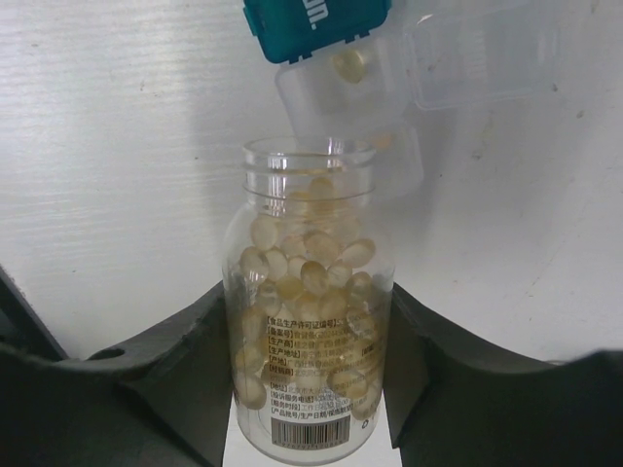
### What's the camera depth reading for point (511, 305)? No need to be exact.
20 cm.

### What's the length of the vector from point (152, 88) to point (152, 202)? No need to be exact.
5 cm.

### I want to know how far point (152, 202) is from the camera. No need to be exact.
17 cm.

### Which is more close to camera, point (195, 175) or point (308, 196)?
Point (308, 196).

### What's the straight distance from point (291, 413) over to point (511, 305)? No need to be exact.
15 cm.

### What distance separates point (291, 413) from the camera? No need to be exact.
11 cm.

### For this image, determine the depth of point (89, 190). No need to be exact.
17 cm.

